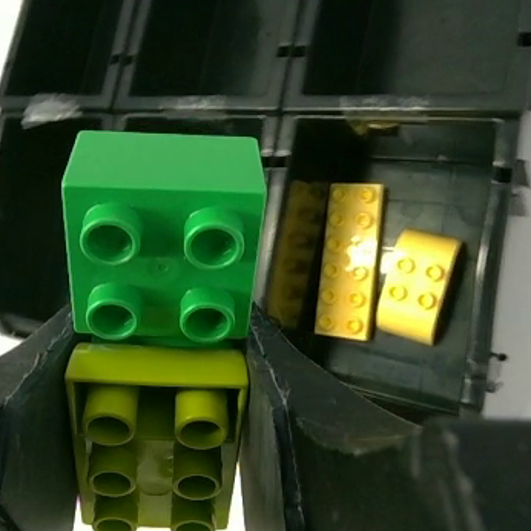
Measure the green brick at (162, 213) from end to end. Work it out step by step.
Actual size ~ 3.8 cm
Endpoints: (157, 341), (166, 135)
Size in pixels = sqrt((166 - 157)**2 + (341 - 135)**2) = 206 px
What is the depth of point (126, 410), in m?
0.108
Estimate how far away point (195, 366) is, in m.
0.111
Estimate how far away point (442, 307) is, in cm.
33.8
